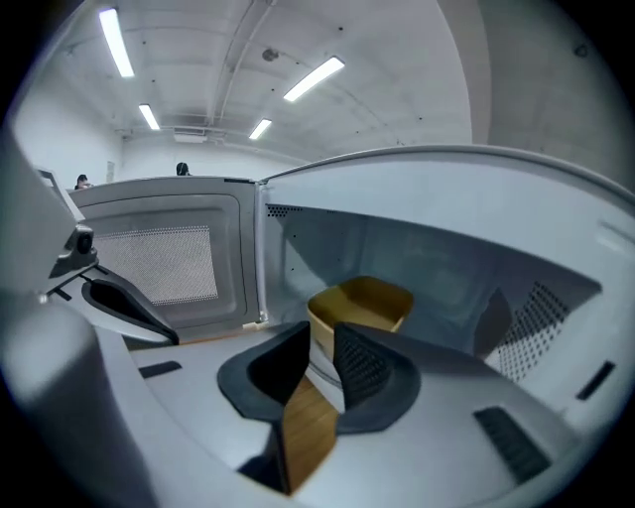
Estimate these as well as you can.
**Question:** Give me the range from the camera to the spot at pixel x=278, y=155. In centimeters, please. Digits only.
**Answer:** 491

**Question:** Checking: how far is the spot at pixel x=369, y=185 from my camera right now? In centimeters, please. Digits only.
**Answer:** 7

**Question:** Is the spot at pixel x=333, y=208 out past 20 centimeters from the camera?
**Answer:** Nope.

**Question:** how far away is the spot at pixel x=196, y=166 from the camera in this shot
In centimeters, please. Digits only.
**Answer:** 353

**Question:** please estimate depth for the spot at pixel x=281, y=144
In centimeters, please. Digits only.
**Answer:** 483

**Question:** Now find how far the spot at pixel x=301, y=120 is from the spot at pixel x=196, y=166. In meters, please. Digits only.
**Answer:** 3.52

